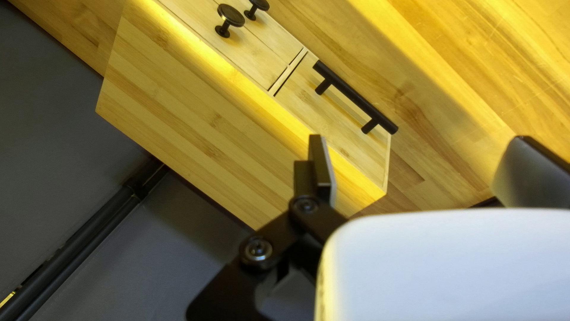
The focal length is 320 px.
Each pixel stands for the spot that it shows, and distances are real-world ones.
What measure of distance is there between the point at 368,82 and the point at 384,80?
22mm

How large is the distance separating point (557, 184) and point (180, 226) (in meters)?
0.55

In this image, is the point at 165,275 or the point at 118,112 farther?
the point at 165,275

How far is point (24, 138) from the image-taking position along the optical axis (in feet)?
1.74

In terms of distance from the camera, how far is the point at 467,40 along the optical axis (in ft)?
1.23

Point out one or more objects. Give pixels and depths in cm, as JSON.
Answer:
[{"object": "bar handle", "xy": [354, 98], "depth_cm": 36.4}]

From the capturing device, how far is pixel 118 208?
508 millimetres

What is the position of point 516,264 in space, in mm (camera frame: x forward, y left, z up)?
(64, -48, -23)

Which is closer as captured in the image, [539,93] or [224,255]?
[539,93]

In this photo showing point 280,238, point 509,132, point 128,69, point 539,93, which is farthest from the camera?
point 509,132

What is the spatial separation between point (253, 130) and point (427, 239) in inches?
11.10

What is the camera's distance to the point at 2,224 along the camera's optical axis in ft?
1.49

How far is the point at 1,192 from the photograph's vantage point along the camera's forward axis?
1.555ft

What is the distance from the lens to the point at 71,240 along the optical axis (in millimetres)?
453

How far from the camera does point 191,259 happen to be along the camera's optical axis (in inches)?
21.46

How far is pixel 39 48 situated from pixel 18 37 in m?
0.04

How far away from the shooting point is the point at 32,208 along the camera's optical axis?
0.48m

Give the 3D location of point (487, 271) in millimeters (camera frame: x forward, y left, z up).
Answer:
(63, -42, -24)
